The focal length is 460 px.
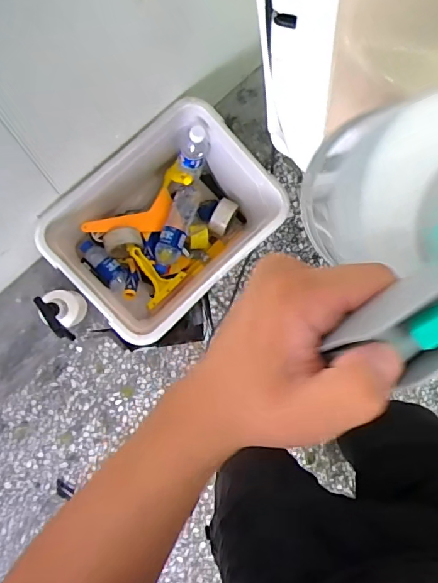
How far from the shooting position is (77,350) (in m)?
1.097

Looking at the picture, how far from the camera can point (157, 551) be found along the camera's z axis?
0.241 meters

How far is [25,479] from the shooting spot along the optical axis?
3.479 ft

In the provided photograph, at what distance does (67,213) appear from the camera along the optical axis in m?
0.908

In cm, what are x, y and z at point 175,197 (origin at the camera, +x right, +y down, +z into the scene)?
(-10.4, -22.8, 111.4)

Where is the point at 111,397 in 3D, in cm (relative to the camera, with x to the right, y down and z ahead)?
(-25.8, 25.7, 110.8)

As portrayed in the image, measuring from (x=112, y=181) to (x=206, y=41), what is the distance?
35.4 centimetres

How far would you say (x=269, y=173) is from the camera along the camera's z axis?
3.229 feet

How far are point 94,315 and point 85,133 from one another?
1.377 ft

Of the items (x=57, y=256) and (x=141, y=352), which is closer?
(x=57, y=256)

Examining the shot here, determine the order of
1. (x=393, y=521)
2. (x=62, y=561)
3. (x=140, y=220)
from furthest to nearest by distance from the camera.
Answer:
1. (x=140, y=220)
2. (x=393, y=521)
3. (x=62, y=561)

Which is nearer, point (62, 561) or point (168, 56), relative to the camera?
point (62, 561)

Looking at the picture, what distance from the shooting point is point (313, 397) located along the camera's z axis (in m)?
0.173

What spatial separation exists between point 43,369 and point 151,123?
2.014 feet

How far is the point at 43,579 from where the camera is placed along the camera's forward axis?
22.5 cm

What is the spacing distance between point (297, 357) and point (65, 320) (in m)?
0.813

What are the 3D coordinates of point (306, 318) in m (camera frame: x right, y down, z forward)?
(0.034, 0.011, 0.177)

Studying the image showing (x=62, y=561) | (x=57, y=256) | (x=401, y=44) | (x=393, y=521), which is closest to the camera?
(x=62, y=561)

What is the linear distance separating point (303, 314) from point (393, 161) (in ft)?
0.295

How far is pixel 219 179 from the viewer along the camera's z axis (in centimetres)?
110.1

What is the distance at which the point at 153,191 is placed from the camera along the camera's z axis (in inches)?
45.23

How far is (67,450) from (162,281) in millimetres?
468
